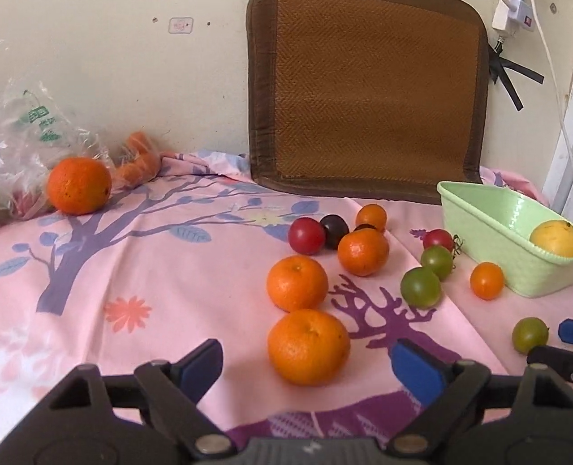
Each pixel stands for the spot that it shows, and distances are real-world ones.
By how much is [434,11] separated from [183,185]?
1.463 ft

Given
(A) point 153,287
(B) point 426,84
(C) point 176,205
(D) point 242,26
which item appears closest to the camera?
(A) point 153,287

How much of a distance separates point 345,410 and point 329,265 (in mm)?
131

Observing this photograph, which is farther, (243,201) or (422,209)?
(422,209)

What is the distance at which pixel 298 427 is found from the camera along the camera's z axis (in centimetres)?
13.4

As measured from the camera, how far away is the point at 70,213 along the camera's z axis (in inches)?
11.82

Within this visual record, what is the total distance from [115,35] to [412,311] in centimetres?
49.6

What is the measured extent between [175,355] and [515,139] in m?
0.67

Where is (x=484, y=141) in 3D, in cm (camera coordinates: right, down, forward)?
(35.7, -17.7, 52.3)

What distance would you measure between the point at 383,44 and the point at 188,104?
29.0cm

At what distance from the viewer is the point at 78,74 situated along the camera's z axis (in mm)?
380

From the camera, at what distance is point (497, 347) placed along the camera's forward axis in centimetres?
18.5

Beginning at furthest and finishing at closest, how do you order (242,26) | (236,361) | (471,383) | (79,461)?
1. (242,26)
2. (236,361)
3. (471,383)
4. (79,461)

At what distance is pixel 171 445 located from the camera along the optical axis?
2.11 inches

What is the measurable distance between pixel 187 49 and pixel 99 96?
5.67 inches

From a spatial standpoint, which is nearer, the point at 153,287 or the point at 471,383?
the point at 471,383

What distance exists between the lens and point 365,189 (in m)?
0.43

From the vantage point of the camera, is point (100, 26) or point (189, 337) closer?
point (189, 337)

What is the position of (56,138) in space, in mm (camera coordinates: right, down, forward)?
(-286, -124, 332)

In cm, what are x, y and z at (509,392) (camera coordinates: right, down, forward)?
(6.3, 4.4, 7.1)

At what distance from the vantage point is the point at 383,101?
0.45m

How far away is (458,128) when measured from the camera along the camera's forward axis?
0.48 metres

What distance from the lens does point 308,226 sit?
26.3 centimetres
